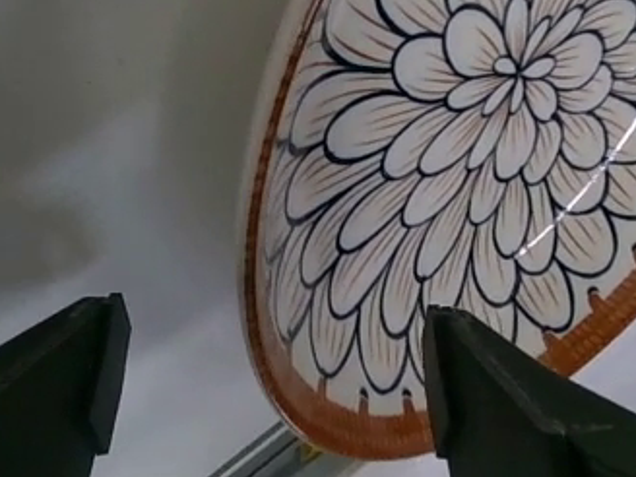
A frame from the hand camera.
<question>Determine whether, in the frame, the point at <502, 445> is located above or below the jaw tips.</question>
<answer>below</answer>
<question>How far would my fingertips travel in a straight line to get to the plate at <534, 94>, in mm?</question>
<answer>106</answer>
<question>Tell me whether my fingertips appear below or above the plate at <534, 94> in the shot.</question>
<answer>below</answer>
